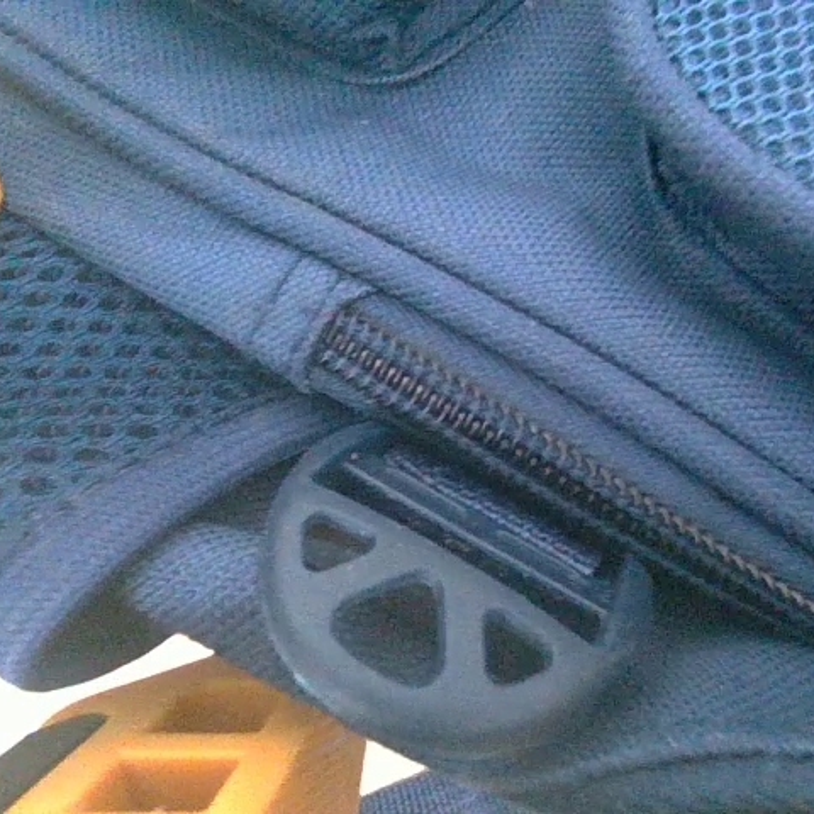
- object width the black plastic buckle at 448,640: 0.034 metres
- point-to-point distance the bag at 657,280–the black plastic buckle at 448,640: 0.046 metres
